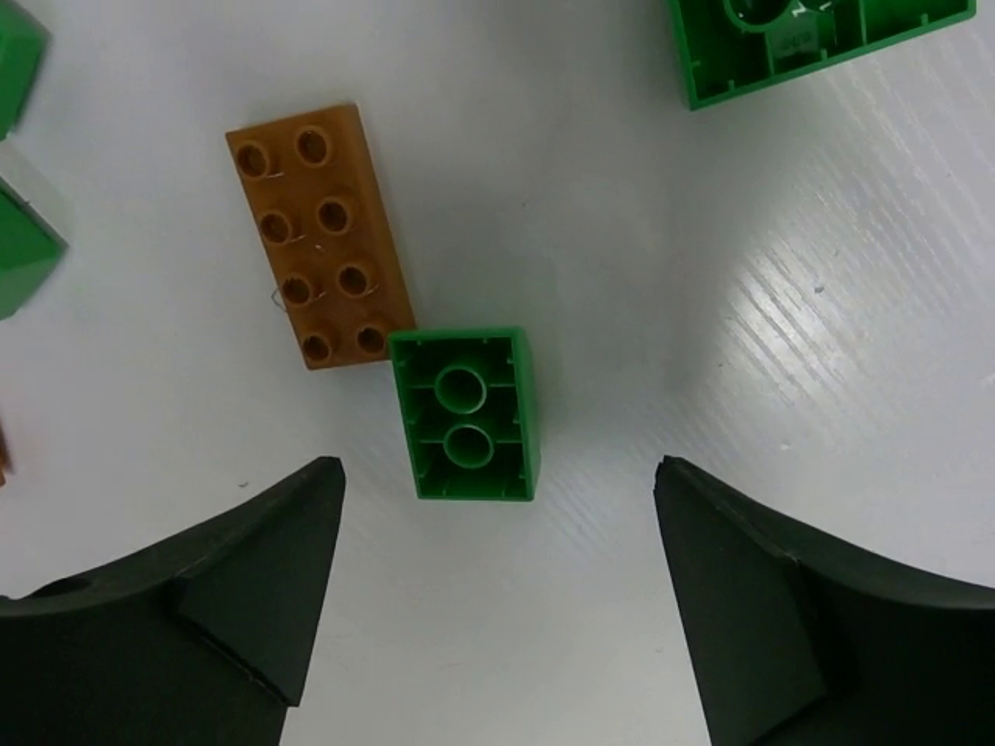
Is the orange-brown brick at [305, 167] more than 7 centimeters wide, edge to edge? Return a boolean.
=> false
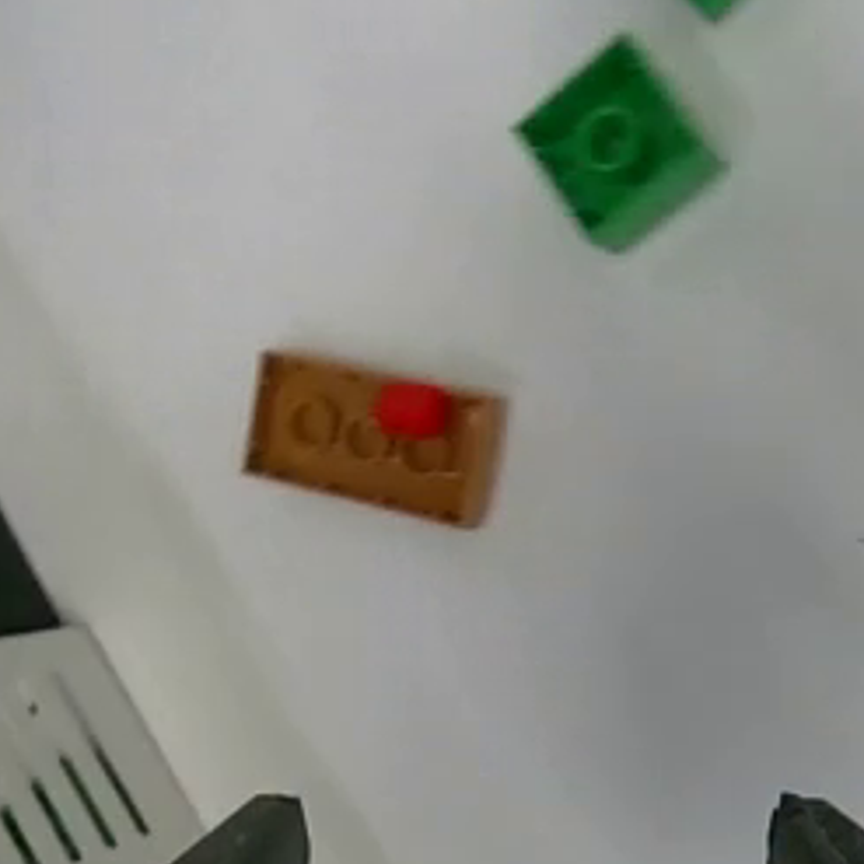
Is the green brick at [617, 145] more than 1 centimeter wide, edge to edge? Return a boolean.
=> true
